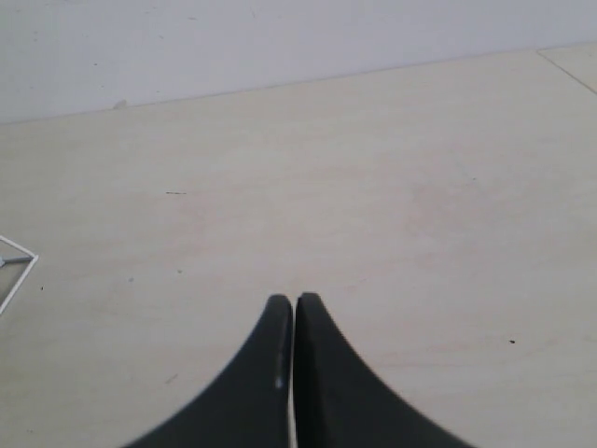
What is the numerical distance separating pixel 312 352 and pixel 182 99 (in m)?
0.63

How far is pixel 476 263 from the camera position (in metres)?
0.34

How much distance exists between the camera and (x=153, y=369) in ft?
1.00

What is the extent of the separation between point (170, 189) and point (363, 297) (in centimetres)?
24.8

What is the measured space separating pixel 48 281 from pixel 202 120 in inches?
11.46

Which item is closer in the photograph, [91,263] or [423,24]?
[91,263]

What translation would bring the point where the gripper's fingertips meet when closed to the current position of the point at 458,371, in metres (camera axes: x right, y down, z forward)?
(0.096, 0.067, 0.156)

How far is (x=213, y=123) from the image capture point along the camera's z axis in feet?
1.96

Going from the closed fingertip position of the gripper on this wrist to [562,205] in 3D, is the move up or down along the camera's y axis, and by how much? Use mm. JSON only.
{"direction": "up", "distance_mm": 32}

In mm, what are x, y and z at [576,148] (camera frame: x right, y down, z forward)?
(267, -54, 445)

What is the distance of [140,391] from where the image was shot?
0.956 ft

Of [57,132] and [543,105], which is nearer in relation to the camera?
[543,105]

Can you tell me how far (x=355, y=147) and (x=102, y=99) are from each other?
0.39 meters

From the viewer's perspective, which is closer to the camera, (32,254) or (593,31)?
(32,254)

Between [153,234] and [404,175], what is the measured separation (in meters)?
0.24

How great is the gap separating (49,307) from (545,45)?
0.68 metres

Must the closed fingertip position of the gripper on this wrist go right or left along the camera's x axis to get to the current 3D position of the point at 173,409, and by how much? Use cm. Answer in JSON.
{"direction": "left", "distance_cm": 7.0}

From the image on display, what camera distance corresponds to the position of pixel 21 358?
0.33 metres

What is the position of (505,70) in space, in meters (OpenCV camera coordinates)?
(0.272, -0.177, 0.607)

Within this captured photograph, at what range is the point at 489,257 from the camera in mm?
348

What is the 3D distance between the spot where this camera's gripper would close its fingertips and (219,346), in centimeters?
20.9

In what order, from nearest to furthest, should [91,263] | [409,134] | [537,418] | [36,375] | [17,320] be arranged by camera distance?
[537,418] → [36,375] → [17,320] → [91,263] → [409,134]

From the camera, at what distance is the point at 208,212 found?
1.440 feet

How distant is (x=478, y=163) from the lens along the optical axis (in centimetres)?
44.7

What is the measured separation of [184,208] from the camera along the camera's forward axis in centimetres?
45.0

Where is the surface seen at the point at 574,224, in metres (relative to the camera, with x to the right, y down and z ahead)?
(0.217, 0.015, 0.364)

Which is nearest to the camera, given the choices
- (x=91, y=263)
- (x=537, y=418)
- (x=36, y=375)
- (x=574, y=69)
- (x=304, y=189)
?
(x=537, y=418)
